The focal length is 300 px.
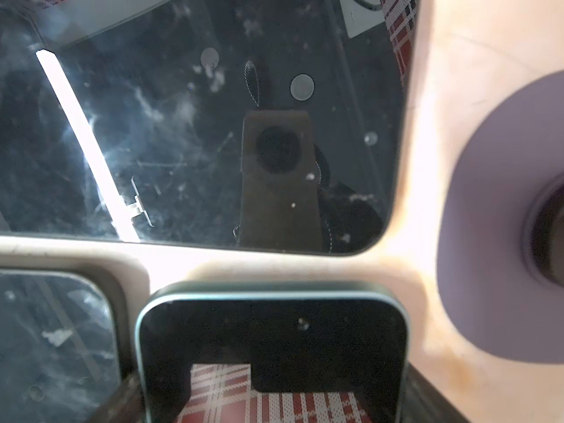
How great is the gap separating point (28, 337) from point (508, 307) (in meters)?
0.143

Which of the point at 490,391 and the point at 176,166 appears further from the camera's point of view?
the point at 490,391

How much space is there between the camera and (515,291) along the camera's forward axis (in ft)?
0.305

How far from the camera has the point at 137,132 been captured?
0.075m

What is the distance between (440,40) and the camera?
0.261ft

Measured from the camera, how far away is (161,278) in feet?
0.295

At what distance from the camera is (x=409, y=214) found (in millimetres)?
88

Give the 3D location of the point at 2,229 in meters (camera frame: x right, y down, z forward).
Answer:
(-0.076, 0.005, 0.078)

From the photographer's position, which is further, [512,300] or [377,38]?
[512,300]

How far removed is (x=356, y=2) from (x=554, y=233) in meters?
0.078

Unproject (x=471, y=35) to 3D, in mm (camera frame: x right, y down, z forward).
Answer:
(49, -43, 79)

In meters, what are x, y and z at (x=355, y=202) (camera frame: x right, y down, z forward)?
(0.019, -0.002, 0.078)

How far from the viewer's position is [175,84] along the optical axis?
73 millimetres

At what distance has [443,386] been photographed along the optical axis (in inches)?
3.93

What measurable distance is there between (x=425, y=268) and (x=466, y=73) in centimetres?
5.2

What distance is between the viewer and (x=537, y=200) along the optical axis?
87 mm

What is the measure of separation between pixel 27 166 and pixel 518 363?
0.514 ft

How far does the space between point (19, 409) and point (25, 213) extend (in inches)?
2.24

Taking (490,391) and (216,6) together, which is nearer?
(216,6)

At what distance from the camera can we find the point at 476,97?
8.2cm

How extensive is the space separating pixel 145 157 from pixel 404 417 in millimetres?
95
